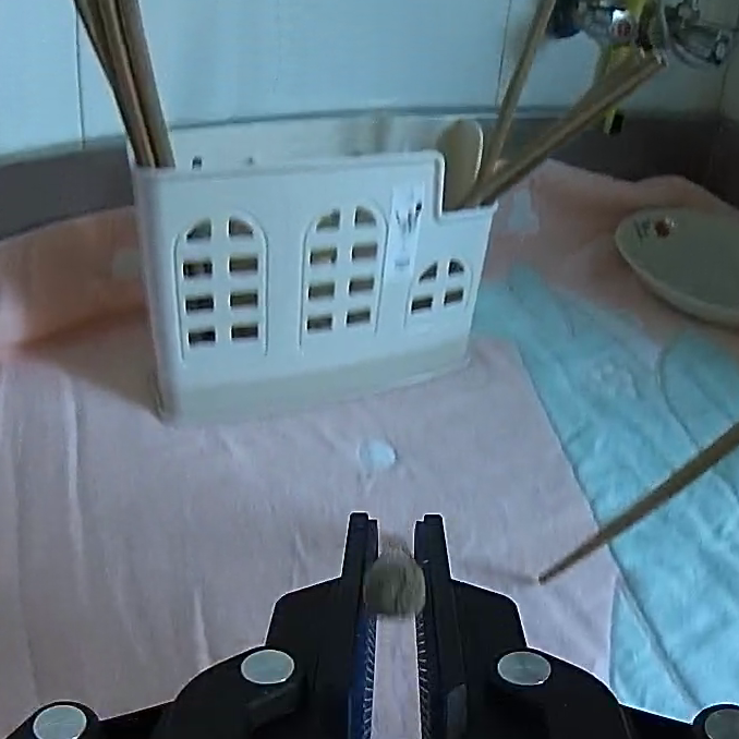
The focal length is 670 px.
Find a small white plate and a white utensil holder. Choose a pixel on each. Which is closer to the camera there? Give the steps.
Small white plate: pixel (719, 268), depth ≈ 55.7 cm
White utensil holder: pixel (309, 268), depth ≈ 32.6 cm
Depths: 32.6 < 55.7
Closer to the camera: white utensil holder
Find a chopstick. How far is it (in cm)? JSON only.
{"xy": [605, 96], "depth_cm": 31.7}
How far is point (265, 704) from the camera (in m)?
0.071
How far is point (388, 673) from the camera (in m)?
0.246
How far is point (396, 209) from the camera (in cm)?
32.8
